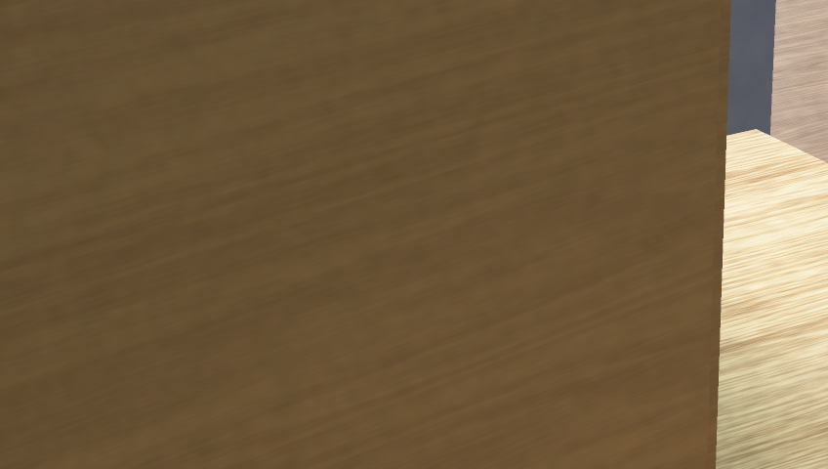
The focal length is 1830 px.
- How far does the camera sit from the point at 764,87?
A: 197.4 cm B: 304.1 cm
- A
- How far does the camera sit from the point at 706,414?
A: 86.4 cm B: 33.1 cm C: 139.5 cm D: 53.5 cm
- D
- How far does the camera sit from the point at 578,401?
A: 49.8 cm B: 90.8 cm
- A
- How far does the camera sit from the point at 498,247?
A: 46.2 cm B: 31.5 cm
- A
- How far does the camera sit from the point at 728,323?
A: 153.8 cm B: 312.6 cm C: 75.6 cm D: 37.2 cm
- C
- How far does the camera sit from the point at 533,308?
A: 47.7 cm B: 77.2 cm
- A
